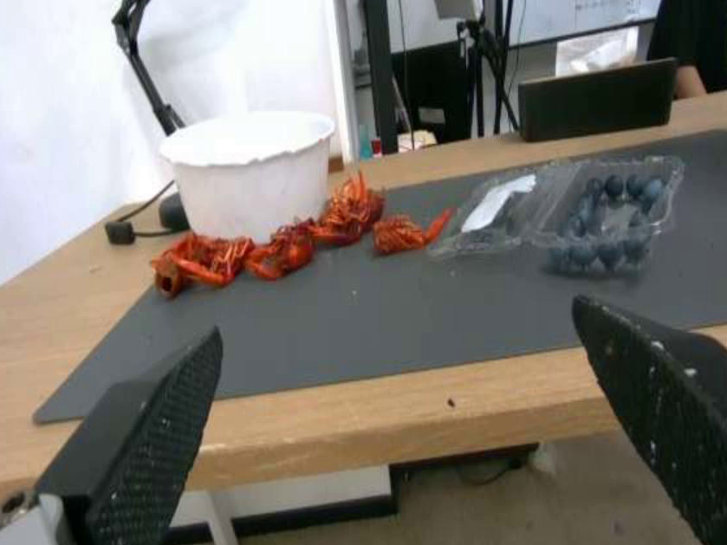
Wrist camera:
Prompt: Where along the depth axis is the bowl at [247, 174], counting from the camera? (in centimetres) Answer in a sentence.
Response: In camera coordinates, the bowl at [247, 174] has a depth of 47.7cm.

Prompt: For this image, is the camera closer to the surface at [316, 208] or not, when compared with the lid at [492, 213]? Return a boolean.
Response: False

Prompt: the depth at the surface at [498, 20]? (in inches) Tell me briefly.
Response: The camera is separated from the surface at [498, 20] by 77.0in.

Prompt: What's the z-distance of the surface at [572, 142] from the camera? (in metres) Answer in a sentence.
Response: In this image, the depth of the surface at [572, 142] is roughly 0.712m.

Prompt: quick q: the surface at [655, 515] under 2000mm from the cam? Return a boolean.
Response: True

